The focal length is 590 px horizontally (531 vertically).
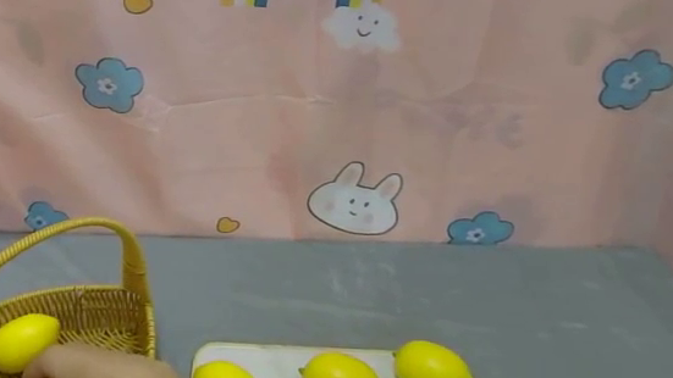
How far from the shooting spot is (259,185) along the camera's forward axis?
0.781 meters

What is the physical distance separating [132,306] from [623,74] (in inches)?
24.68

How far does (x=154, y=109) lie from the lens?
2.242 ft

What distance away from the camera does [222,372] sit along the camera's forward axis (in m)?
0.609

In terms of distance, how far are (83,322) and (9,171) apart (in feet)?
0.773

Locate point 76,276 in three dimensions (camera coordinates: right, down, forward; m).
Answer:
(-0.329, 0.126, 0.723)

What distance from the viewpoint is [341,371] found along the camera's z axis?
0.628 meters

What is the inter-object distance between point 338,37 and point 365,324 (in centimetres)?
36.6

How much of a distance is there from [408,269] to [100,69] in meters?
0.477

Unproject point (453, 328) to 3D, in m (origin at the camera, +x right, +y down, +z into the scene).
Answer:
(0.124, 0.171, 0.743)

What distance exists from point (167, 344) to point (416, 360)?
0.264 m

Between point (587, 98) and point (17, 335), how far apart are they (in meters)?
0.698

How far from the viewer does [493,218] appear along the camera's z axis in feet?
2.785

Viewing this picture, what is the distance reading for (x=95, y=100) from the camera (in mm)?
653

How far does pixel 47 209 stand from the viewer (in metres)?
0.752

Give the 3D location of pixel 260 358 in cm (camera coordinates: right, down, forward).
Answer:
(-8.4, 19.7, 65.3)

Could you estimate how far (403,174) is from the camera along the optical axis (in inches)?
31.62

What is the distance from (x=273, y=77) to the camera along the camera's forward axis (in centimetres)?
69.9
